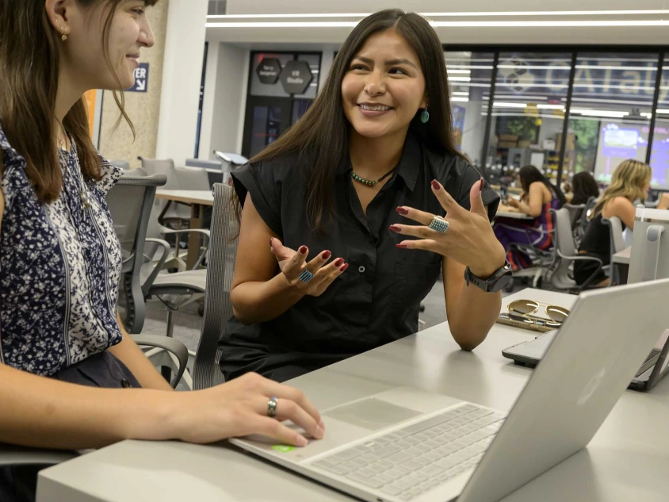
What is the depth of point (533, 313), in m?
1.62
